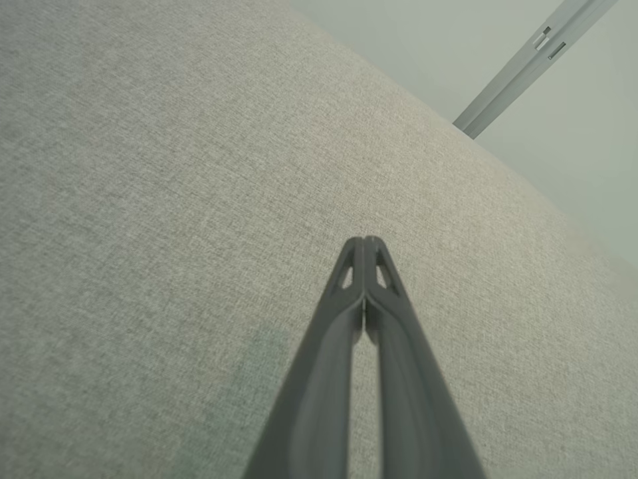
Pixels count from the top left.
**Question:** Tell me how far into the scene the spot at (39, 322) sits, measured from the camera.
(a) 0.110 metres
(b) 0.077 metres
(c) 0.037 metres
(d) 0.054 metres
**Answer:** (a)

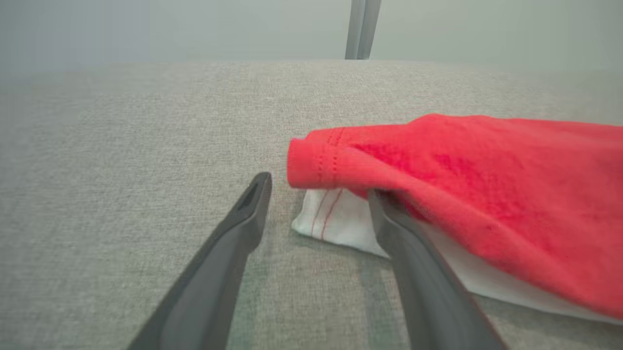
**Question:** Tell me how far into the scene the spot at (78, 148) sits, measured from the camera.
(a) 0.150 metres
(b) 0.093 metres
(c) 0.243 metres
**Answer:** (a)

